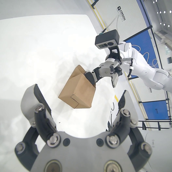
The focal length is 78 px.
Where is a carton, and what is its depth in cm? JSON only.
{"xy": [80, 99], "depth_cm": 22.6}
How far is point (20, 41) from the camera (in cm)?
20.1
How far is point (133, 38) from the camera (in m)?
2.35
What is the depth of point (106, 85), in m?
0.55
